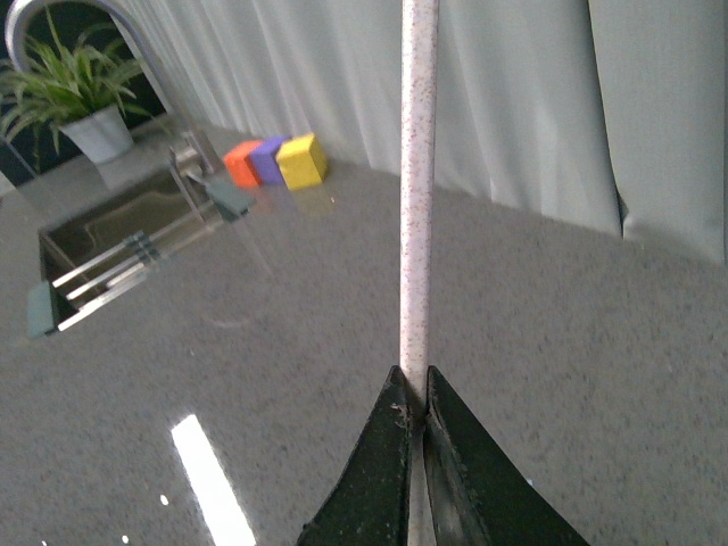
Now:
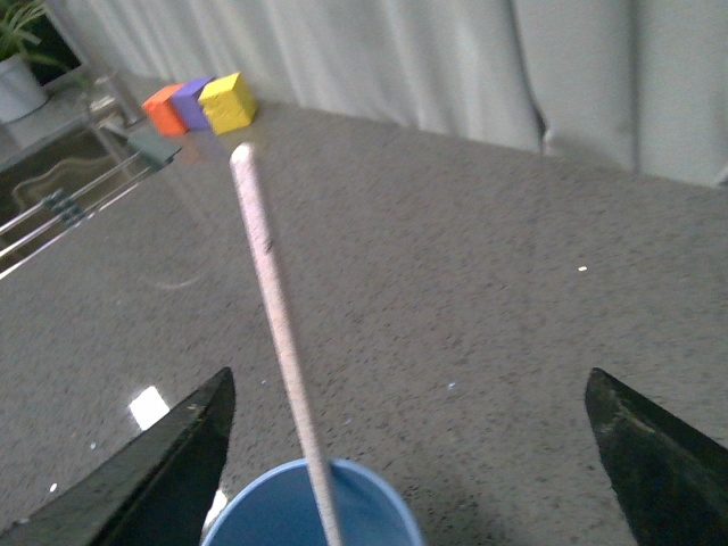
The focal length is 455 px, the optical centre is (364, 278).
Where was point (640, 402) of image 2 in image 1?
on the gripper
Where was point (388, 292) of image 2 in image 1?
[461, 372]
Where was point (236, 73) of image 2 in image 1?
[311, 133]
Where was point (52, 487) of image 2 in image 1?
[124, 538]
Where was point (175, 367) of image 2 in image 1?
[246, 428]
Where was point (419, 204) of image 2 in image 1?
[492, 280]
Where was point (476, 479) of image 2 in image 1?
out of view
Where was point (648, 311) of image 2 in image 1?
out of view
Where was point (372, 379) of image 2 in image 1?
hidden
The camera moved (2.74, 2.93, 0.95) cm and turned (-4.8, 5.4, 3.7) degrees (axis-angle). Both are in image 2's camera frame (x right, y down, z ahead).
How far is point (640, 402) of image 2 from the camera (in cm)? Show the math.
Same point in image 1: it moves with the camera, so can't triangulate
Depth by eye ≈ 8.5 cm
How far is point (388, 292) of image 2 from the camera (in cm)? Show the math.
Same point in image 1: (461, 372)
Lens distortion: small
Corrected for the turn = (461, 372) rotated by (4.8, -5.4, -3.7) degrees = (420, 327)
Parallax in y = 327 - 292 = 35 px
Pixels from centre = 327 - 278 = 49 px
Depth = (focal length × move down - pixels from centre × move ahead) / parallax = (455 × 2.93 - 49 × 0.95) / 35 = (1333.15 - 46.55) / 35 = 1286.6 / 35 = 36.8 cm
